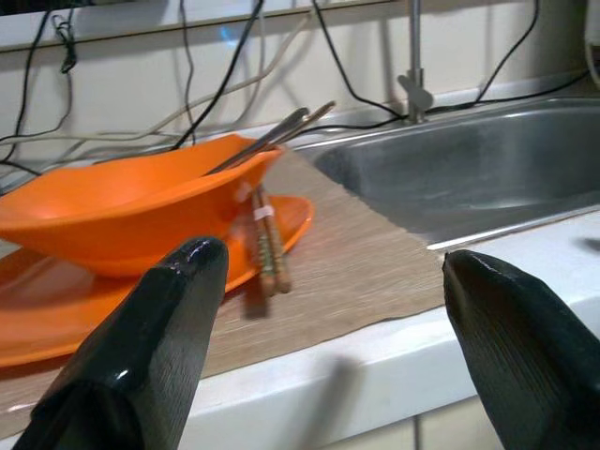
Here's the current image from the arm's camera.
| closer one (the surface at (367, 240), the surface at (304, 43)) | surface at (367, 240) |
| closer one (the surface at (532, 282), the surface at (262, 64)) | surface at (532, 282) |
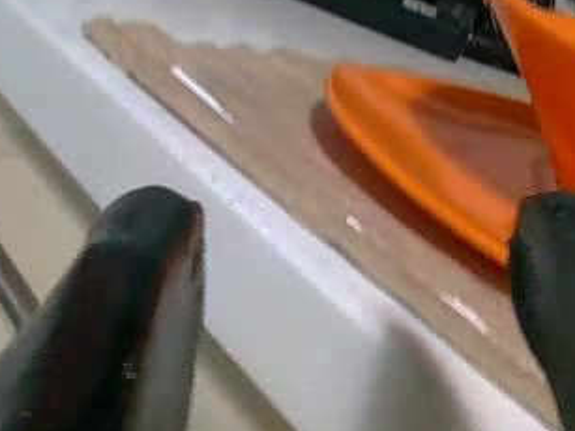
| closer one (the surface at (405, 321), the surface at (476, 126)) | surface at (405, 321) |
| closer one (the surface at (296, 285), the surface at (416, 386)) | surface at (416, 386) |
